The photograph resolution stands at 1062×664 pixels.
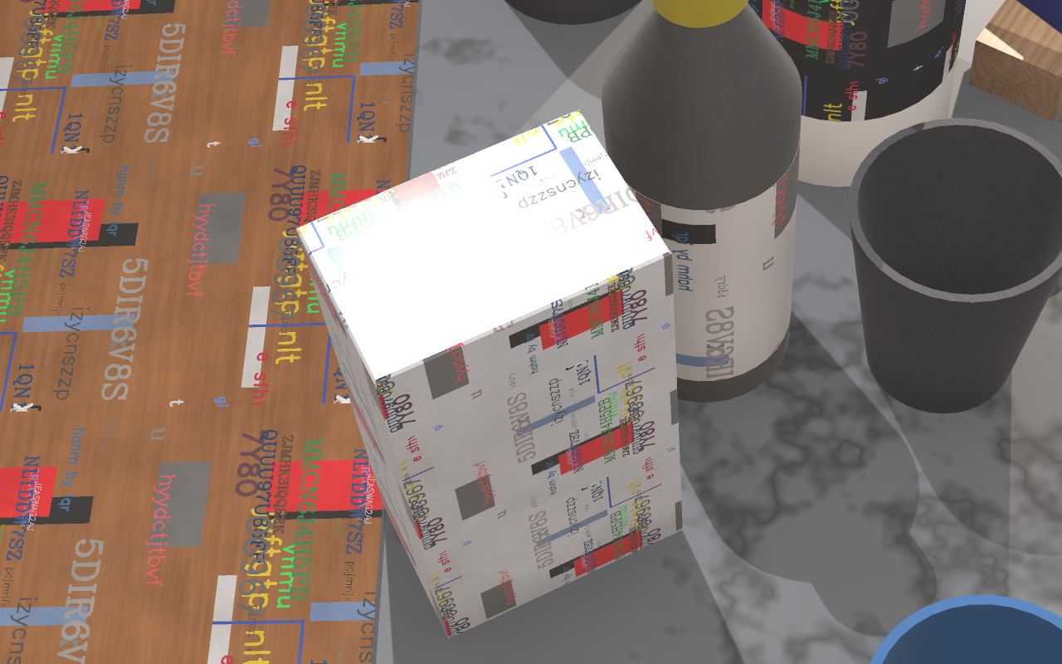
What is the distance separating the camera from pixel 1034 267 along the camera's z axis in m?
0.664

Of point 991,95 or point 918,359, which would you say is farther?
point 991,95

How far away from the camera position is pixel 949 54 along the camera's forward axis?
711mm

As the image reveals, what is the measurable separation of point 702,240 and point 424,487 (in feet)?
0.405

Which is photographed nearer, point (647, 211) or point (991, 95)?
point (647, 211)

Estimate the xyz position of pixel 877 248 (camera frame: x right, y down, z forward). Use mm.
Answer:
(122, -29, 676)

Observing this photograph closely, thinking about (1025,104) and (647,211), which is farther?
(1025,104)

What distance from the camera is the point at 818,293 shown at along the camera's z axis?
28.39 inches

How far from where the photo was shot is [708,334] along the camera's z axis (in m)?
0.661

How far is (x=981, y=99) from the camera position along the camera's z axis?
30.12 inches

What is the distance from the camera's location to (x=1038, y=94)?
74.9cm

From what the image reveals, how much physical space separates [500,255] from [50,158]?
1176mm

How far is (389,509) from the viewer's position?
666mm

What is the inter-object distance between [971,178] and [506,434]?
0.674ft

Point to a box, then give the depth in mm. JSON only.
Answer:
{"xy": [509, 366], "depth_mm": 539}

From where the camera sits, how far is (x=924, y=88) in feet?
2.335

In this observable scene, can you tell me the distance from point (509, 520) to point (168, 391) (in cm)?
92.6

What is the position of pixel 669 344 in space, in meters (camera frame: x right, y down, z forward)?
(0.041, 0.004, 0.569)
